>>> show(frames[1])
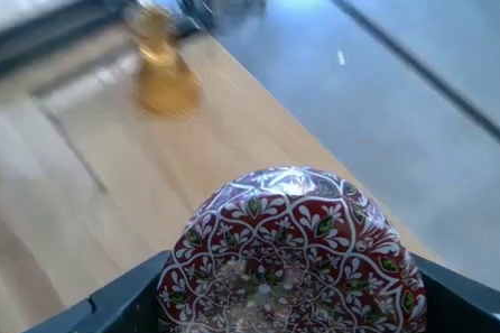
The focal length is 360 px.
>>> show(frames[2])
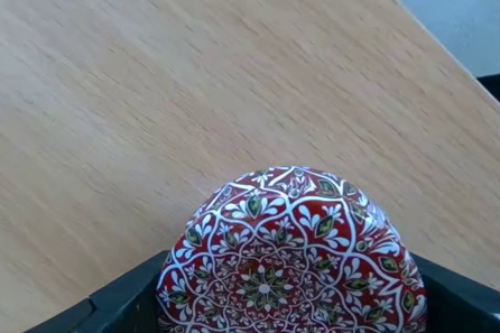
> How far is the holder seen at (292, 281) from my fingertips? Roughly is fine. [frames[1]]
0.03 m.
